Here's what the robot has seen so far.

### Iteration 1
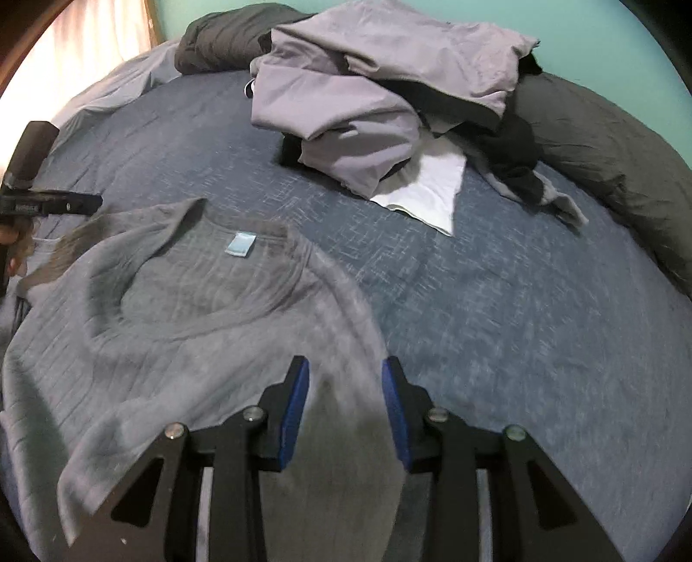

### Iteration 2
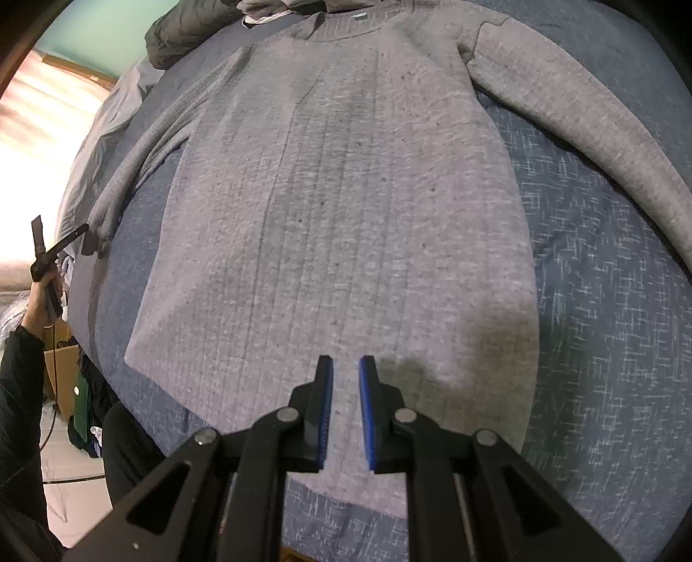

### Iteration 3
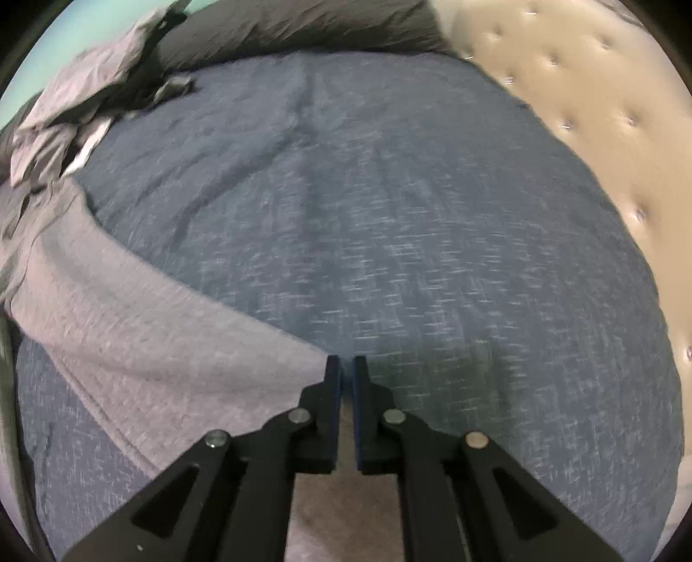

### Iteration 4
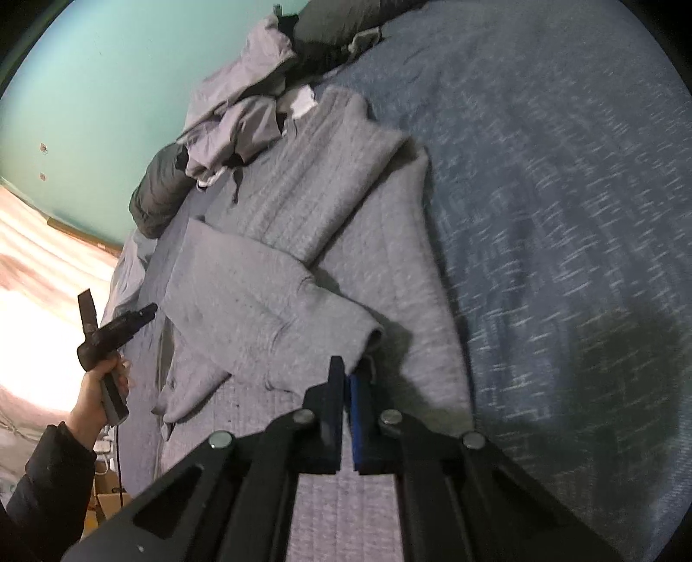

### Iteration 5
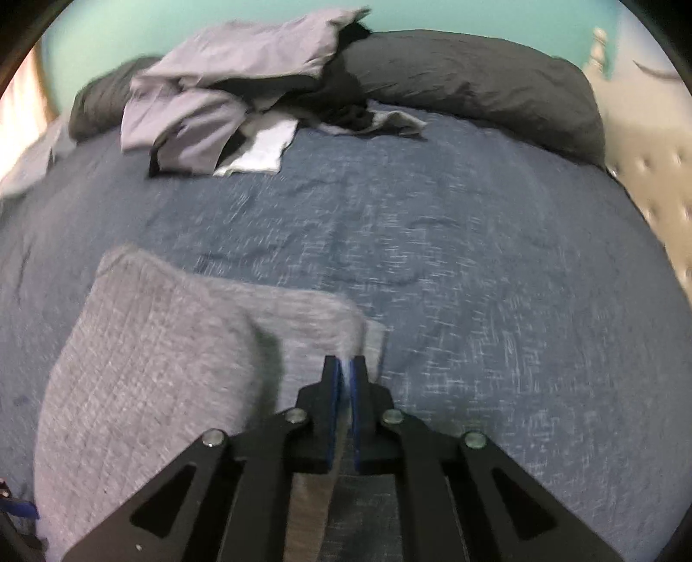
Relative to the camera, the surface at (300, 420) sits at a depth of 7 cm.
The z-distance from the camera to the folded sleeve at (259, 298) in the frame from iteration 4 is 21 cm.
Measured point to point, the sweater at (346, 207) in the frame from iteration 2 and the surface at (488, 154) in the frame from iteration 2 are 10 cm apart.
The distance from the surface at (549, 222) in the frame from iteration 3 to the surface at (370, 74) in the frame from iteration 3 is 36 cm.
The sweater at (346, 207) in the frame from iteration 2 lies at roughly 18 cm from the camera.
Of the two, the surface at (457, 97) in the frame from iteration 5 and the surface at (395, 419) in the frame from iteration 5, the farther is the surface at (457, 97) in the frame from iteration 5.
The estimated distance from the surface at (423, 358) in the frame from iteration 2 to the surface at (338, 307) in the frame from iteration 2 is 6 cm.
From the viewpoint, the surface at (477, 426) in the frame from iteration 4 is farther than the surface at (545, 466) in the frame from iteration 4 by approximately 3 cm.
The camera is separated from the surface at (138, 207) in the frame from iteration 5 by 25 cm.
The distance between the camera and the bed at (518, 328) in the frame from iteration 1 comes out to 21 cm.
